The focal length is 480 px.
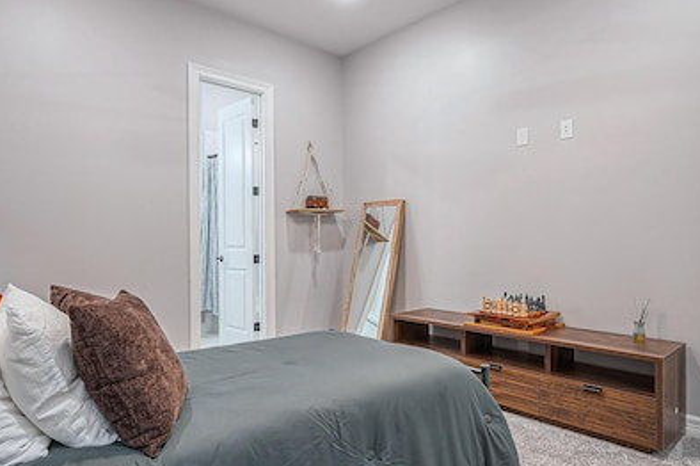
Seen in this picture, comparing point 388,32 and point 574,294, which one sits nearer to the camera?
point 574,294

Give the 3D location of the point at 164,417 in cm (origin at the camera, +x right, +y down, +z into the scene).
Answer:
(-49, 49, 127)

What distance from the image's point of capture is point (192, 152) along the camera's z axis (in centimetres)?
362

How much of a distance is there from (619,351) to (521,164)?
1.41 m

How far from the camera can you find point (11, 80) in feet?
9.34

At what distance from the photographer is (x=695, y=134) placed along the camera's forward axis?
8.82ft

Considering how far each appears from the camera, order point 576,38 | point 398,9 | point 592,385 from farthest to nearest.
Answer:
point 398,9, point 576,38, point 592,385

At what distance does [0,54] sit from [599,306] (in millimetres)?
3937

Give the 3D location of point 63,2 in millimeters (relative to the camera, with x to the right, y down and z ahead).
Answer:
(-1849, -1480, 3059)

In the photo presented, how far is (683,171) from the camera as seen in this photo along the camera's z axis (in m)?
2.73

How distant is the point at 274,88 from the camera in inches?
166

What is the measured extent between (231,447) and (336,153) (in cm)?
372

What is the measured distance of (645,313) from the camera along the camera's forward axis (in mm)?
2870

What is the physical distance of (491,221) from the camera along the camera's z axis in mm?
3606

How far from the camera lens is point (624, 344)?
271 cm

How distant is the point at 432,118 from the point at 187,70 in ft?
6.49

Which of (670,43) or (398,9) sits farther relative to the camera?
(398,9)

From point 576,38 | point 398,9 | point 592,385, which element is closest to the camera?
point 592,385

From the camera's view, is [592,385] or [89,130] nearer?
[592,385]

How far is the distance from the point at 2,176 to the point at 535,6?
3591mm

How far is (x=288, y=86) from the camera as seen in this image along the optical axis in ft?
14.3

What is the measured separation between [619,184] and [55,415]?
304 centimetres

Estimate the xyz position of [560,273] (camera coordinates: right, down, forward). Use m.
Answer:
(1.39, 0.26, 3.23)
